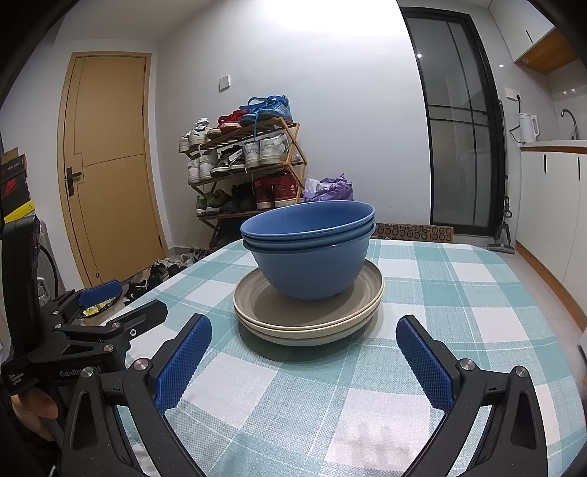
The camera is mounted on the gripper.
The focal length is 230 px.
How long would a straight line from the table at 459,294 to the bowls at 310,257 be? Measure in centimeters.
=> 24.6
What's the camera depth reading for the surface at 420,227? Measure in centimeters.
=> 102.8
Please compute the straight-line distance between the surface at 467,212 and the surface at 448,328. Measure in centimeters.
=> 173.1
Based on this photo, what's the distance between the surface at 187,264 and the surface at 305,82? Measure in centimeters.
=> 137.5
Find the depth of the table at 459,294. Measure in centimeters.
=> 28.1
